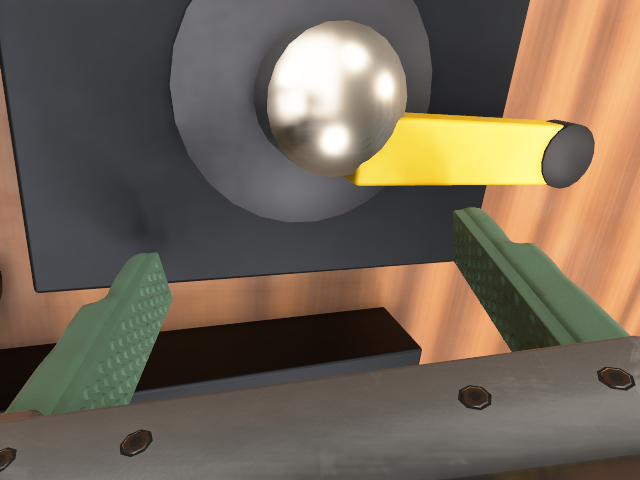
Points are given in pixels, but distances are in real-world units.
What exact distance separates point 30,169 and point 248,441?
0.138m

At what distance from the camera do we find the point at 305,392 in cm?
7.4

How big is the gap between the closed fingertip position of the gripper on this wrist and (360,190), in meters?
0.042

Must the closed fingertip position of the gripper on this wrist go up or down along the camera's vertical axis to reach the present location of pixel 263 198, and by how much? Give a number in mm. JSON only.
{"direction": "up", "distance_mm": 21}

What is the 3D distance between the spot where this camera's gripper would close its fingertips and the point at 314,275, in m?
0.124

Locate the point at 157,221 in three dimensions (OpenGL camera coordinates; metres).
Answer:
(-0.063, 0.007, -0.180)

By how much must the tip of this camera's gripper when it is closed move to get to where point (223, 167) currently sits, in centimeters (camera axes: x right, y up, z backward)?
(-3.1, 3.2, -0.3)

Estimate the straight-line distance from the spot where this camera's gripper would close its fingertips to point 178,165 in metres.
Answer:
0.061

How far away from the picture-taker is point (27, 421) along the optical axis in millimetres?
76

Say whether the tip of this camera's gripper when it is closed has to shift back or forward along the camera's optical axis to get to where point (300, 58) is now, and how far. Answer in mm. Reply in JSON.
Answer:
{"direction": "back", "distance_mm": 28}

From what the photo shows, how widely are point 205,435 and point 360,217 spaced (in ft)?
0.500

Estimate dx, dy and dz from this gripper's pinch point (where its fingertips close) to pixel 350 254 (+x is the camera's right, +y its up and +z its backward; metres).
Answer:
(0.018, -0.001, -0.054)

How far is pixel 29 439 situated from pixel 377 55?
128 millimetres

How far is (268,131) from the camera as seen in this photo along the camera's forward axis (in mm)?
149

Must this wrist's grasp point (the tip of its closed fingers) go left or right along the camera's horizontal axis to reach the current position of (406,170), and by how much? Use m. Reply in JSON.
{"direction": "right", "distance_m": 0.034}

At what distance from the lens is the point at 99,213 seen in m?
0.172

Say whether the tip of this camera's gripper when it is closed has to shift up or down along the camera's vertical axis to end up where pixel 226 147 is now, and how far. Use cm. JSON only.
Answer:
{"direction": "up", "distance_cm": 3.8}

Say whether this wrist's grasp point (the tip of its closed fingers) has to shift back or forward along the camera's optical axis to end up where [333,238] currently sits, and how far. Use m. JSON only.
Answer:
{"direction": "forward", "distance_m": 0.047}

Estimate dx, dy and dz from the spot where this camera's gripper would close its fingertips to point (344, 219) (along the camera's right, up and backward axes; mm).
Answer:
(15, 15, -45)

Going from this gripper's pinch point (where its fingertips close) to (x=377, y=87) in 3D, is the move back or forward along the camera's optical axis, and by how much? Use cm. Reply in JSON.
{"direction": "back", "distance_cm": 2.0}
